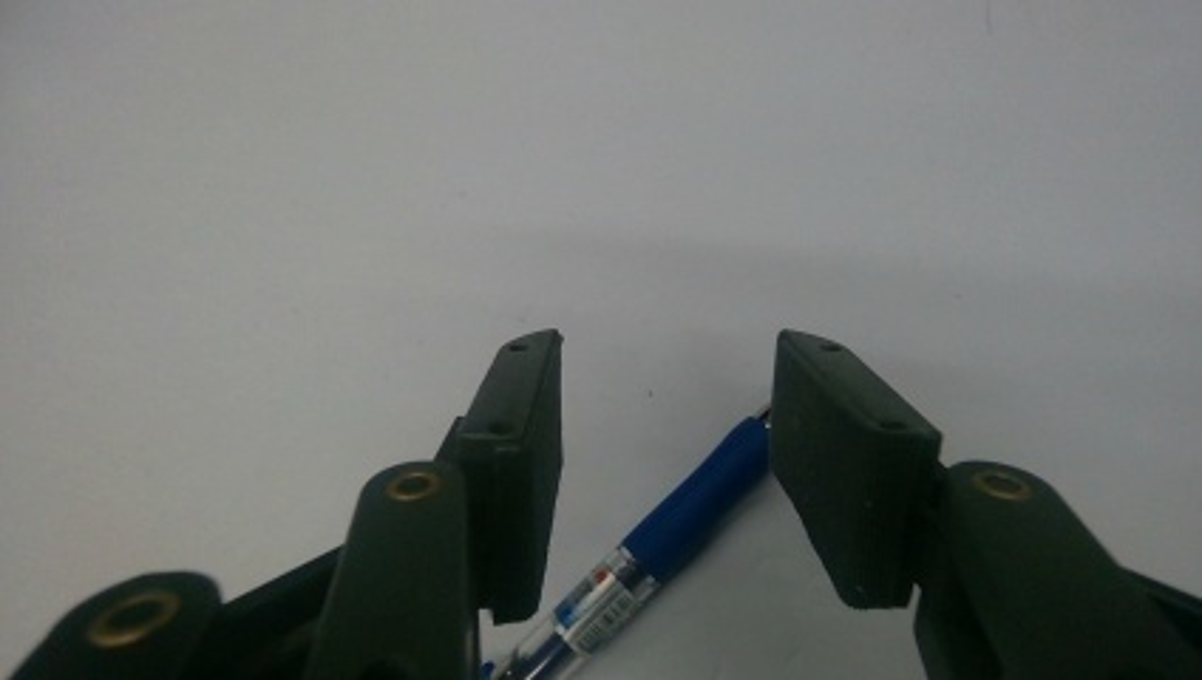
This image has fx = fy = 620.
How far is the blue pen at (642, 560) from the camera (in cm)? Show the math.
Physical span: about 1.1 cm
Endpoints: (624, 541), (663, 582)
Span in pixels = sqrt((663 - 624)^2 + (582 - 541)^2) = 57 px
Depth = focal length * physical span / span in pixels = 620 * 1.1 / 57 = 12.0 cm
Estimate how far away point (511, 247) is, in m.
0.17
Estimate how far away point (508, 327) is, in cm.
16.0
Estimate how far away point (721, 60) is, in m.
0.19
